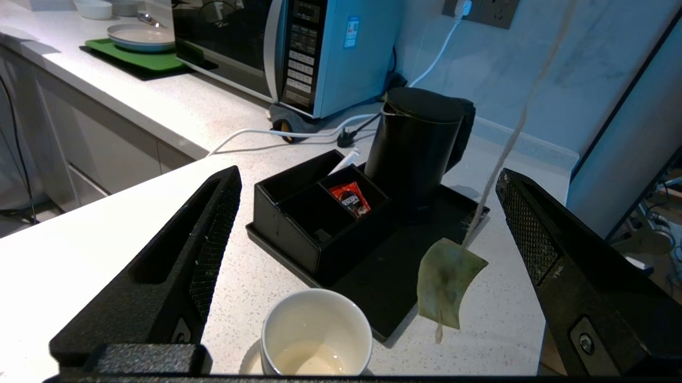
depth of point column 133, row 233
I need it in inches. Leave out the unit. 18
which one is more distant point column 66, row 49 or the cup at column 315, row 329 point column 66, row 49
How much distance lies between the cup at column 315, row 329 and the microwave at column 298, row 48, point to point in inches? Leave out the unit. 21
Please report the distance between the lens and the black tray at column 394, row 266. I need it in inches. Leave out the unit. 18
